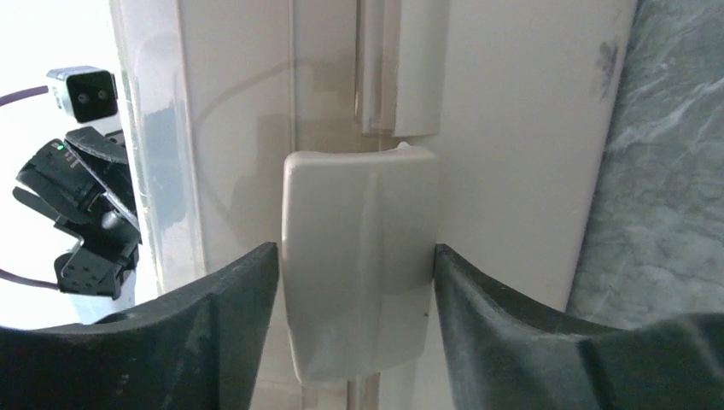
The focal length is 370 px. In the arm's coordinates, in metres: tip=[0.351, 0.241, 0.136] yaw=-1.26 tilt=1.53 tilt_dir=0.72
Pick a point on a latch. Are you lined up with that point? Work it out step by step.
Latch: pixel (359, 265)
Where the gripper would land, going straight down: (634, 254)
Gap right in the image ≈ 0.019 m, after correcting for the viewing angle (in raw pixels, the point is left of the landing spot)
Gap up in the image ≈ -0.009 m
Image right, in the arm's axes = (cos(yaw), sin(yaw)) = (cos(-1.26), sin(-1.26)) = (0.306, -0.952)
Image up, in the arm's axes = (-sin(yaw), cos(yaw)) = (0.952, 0.306)
Move = gap right × image right + gap up × image up = 0.019 × (0.306, -0.952) + (-0.009) × (0.952, 0.306) = (-0.003, -0.021) m
Goal = tip + move = (0.351, 0.241) + (-0.003, -0.021) = (0.348, 0.220) m
Length of the move = √((-0.003)² + (-0.021)²) = 0.021 m
Lined up (within 0.02 m)? 0.021 ≥ 0.02, so no
